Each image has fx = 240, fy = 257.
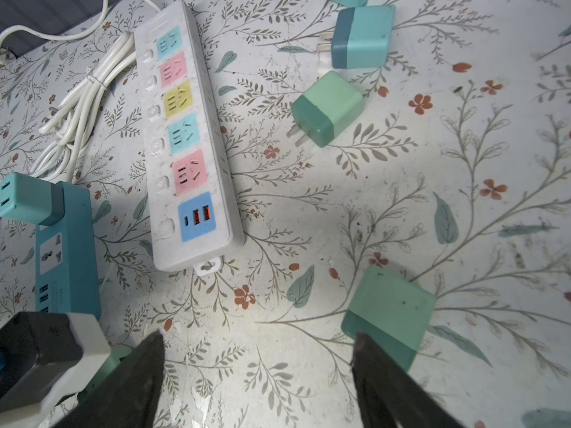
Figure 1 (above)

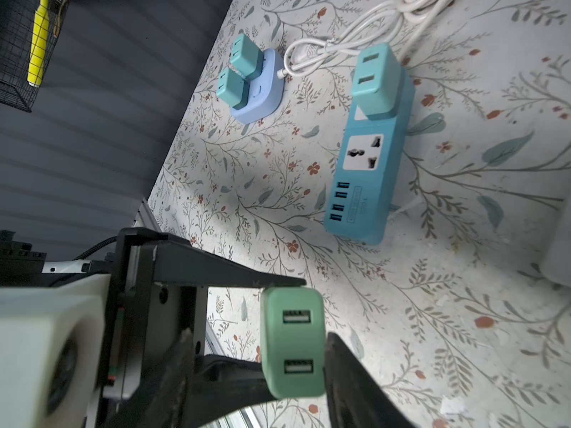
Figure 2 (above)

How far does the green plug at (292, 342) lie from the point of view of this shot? 103 mm
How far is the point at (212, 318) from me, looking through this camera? 369 mm
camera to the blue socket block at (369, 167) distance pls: 235 mm
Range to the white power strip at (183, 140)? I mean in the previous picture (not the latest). 222 mm
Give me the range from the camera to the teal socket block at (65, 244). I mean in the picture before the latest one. 230 mm
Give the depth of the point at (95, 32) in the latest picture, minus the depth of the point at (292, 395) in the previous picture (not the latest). 271 mm
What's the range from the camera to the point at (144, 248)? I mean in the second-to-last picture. 240 mm
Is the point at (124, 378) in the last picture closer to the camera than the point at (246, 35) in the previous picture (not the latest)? yep
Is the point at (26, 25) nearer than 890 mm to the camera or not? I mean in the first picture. yep
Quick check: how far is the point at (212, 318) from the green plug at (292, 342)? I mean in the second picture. 308 mm
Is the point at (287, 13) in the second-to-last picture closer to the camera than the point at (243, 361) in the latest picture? nope
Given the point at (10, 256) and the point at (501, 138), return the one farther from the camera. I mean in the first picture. the point at (10, 256)
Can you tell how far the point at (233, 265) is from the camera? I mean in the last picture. 126 mm
